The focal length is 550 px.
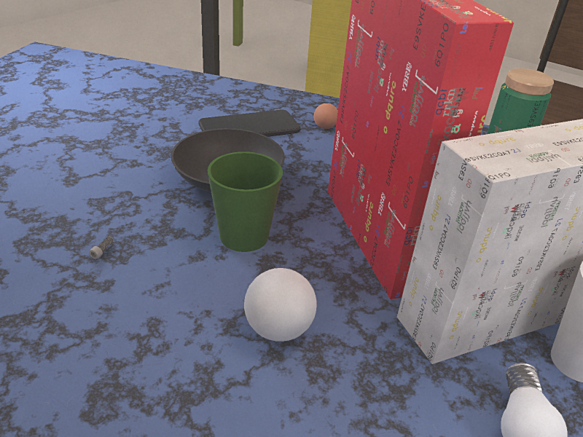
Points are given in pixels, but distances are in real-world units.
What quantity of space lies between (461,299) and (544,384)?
12.3 cm

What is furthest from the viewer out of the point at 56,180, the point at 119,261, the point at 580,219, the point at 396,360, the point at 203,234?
the point at 56,180

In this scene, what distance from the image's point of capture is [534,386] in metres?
0.45

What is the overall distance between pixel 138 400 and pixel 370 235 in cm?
28.9

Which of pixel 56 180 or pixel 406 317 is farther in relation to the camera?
pixel 56 180

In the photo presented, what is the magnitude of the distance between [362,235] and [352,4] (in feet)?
0.82

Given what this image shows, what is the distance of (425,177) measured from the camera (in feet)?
1.57

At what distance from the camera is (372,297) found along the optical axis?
22.33 inches

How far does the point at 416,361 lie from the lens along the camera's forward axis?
0.50 metres

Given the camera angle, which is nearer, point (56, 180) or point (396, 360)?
point (396, 360)

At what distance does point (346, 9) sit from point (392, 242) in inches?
58.79

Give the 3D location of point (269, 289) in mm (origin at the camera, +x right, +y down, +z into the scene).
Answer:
(-19, 62, 477)

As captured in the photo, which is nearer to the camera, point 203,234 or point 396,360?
point 396,360

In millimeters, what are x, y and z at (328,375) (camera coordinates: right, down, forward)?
(33, 139, 484)

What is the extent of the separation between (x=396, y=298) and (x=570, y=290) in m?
0.17

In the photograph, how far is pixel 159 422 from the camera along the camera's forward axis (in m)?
0.44

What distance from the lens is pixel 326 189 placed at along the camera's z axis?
726 mm

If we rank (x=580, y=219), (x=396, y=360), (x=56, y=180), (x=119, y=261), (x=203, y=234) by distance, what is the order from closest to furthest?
1. (x=580, y=219)
2. (x=396, y=360)
3. (x=119, y=261)
4. (x=203, y=234)
5. (x=56, y=180)

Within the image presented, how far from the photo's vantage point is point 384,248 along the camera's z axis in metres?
0.56

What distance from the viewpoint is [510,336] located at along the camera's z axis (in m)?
0.53

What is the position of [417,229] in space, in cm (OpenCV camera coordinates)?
(11.9, 1.1, 51.5)

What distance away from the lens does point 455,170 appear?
0.42 metres

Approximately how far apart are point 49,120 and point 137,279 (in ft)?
1.30
